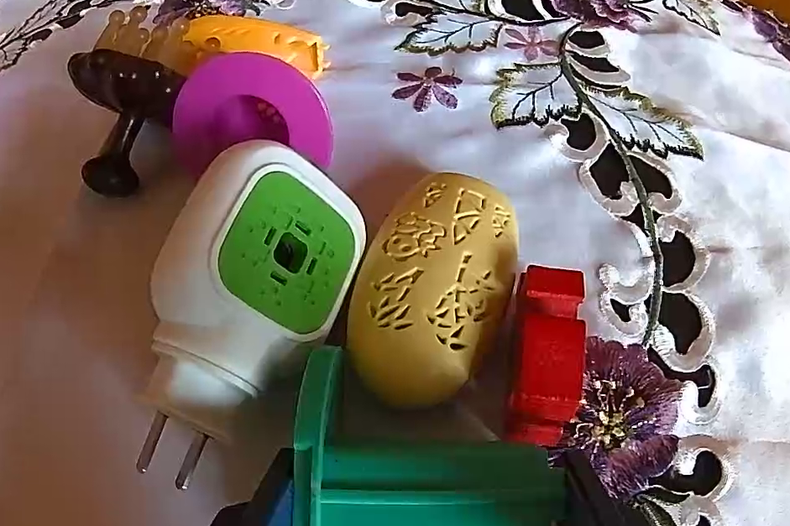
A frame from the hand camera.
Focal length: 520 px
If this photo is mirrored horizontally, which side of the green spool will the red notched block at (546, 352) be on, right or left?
Left
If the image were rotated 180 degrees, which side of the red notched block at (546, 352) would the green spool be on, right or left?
Right
